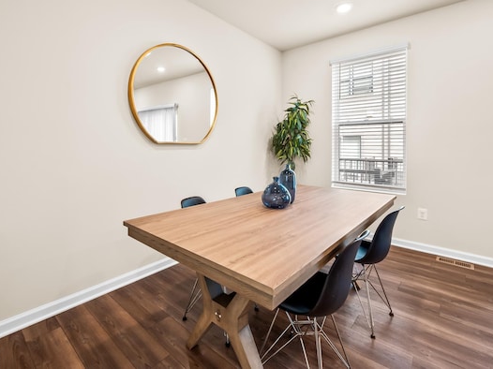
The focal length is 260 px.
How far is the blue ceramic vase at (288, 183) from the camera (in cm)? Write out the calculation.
Edge pixels: (288, 163), (293, 203)
Actual size ≈ 33.0 cm
Size in pixels = √((293 - 288)² + (203 - 163)²) = 40 px
Distance from the camera = focal length × actual size / size in pixels = 260 × 33.0 / 40 = 214.5 cm
